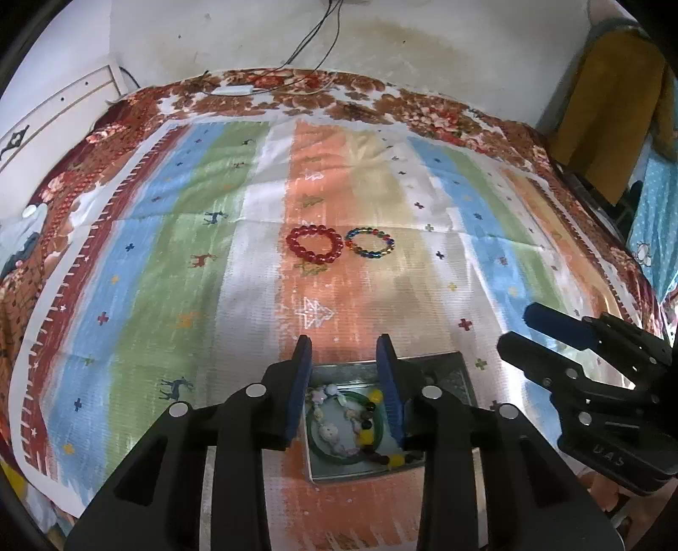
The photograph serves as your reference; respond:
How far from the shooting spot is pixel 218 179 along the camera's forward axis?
0.393 m

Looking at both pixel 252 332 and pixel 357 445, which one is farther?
pixel 252 332

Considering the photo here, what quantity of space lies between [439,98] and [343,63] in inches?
16.36

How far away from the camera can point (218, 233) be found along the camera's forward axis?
1.053 feet

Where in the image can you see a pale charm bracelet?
(331, 432)

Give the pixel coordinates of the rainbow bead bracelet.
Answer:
[370,243]

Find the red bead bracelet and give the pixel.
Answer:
(316, 245)

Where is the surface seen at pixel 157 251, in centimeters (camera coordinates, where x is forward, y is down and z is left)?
(28.3, -3.8, 24.9)

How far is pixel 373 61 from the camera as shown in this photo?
0.728 m

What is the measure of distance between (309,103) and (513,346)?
0.825 metres

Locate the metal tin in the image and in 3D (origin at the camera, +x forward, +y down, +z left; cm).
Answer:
[449, 369], at (21.1, 8.1, -9.6)

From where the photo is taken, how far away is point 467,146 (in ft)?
2.374

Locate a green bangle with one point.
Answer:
(373, 428)

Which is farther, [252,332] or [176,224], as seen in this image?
[176,224]

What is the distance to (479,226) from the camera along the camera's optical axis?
1.441ft

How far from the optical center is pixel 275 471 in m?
0.172

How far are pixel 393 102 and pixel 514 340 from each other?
917mm

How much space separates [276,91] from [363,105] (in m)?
0.294

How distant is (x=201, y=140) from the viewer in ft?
1.549

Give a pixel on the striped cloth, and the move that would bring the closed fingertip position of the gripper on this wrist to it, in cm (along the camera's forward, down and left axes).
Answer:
(170,263), offset (14.6, -5.5, 21.9)

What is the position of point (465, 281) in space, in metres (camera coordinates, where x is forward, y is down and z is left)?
(0.349, 0.002, -0.176)

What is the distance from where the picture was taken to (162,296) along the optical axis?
250 mm

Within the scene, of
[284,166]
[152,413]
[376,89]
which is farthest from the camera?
[376,89]
